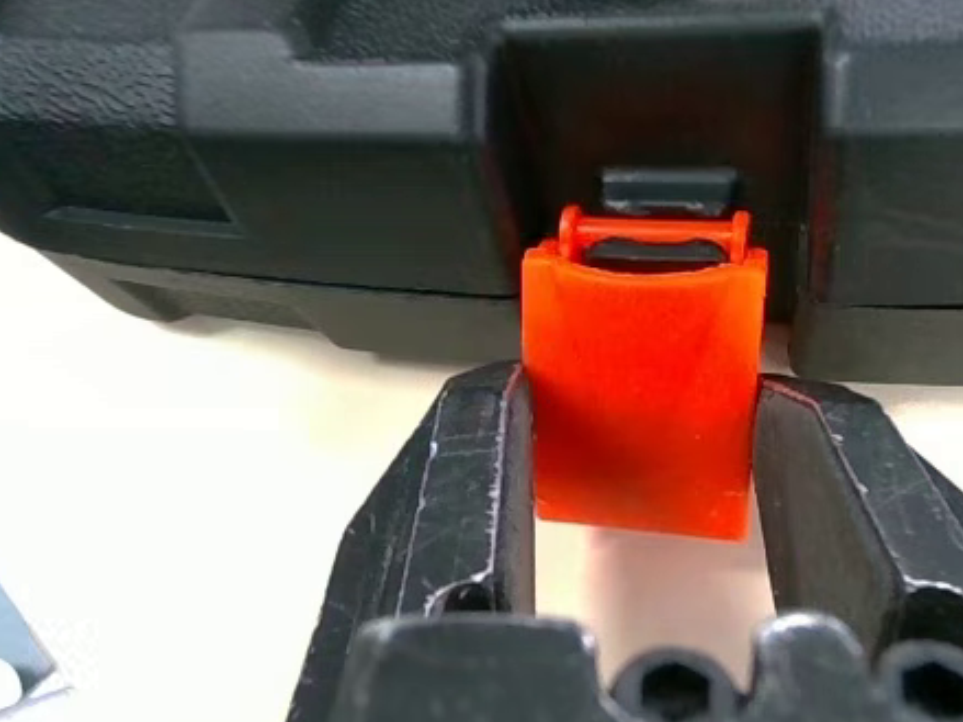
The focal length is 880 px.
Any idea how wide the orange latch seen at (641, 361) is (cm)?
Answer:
About 2.7 centimetres
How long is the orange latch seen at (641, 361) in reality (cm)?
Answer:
About 3.9 centimetres
